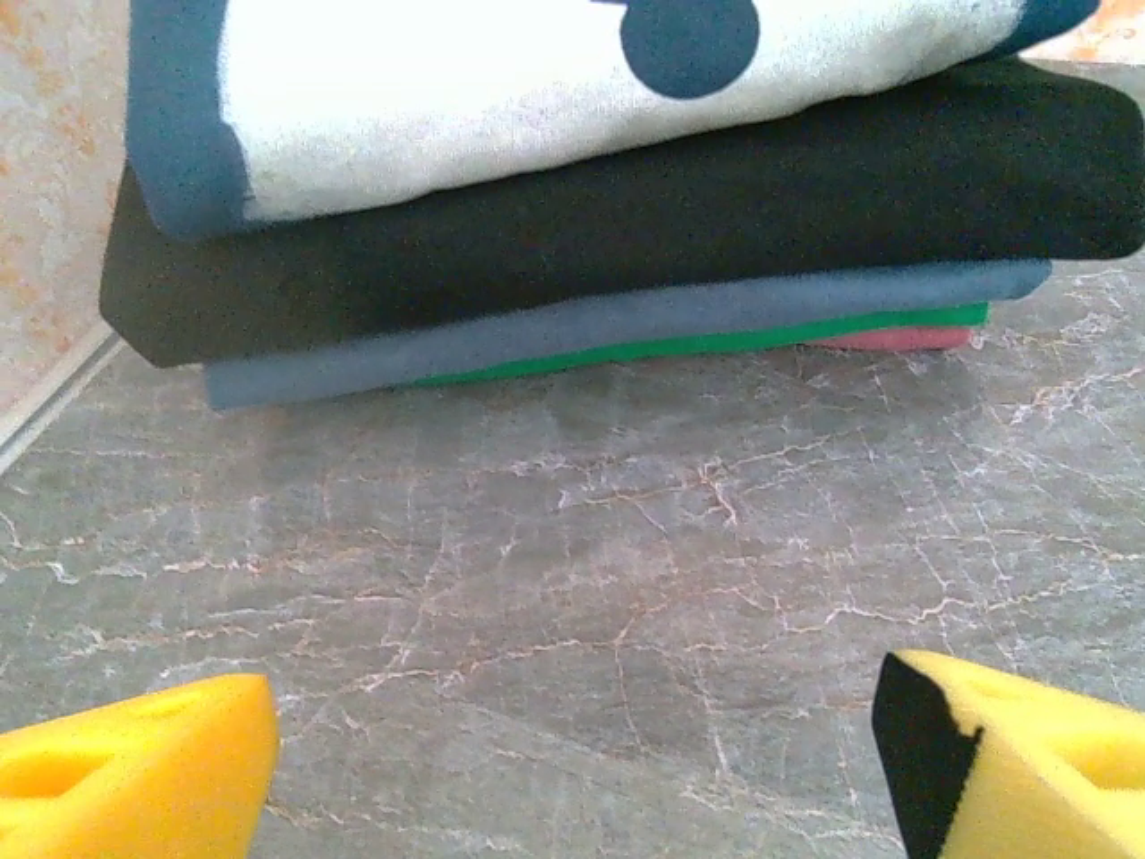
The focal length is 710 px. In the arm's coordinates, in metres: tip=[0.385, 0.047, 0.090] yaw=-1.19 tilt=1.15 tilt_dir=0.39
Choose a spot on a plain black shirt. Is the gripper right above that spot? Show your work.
Plain black shirt: at (628, 217)
Spot straight below the gripper: (586, 819)
Offset right in the picture ≈ 0.014 m
Offset up in the picture ≈ 0.111 m
Picture right, in the arm's axes = (cos(yaw), sin(yaw)) = (cos(-1.19), sin(-1.19)) = (0.372, -0.928)
Picture up, in the arm's axes = (-sin(yaw), cos(yaw)) = (0.928, 0.372)
Move = offset right × picture right + offset up × picture up = 0.014 × (0.372, -0.928) + 0.111 × (0.928, 0.372) = (0.108, 0.028) m
Goal = tip + move = (0.385, 0.047) + (0.108, 0.028) = (0.493, 0.075) m
Distance to move = √(0.108² + 0.028²) = 0.112 m
Lined up (within 0.02 m)? 0.112 ≥ 0.02, so no
